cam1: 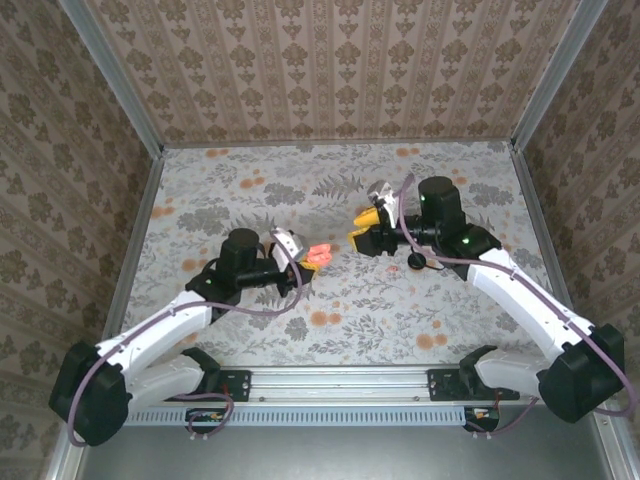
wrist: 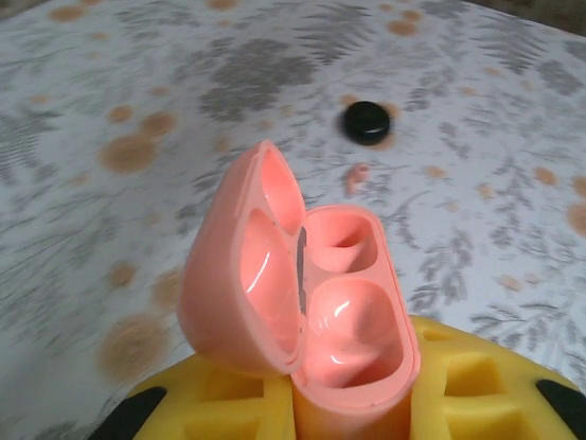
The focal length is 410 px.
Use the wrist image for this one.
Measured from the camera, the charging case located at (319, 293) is 7.8 centimeters away.
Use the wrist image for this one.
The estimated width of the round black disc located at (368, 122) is 4.6 centimeters.
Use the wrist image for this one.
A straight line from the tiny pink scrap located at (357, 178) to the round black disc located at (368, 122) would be 5.8 centimeters long.
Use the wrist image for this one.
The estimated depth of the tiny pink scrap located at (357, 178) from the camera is 35.9 centimeters.
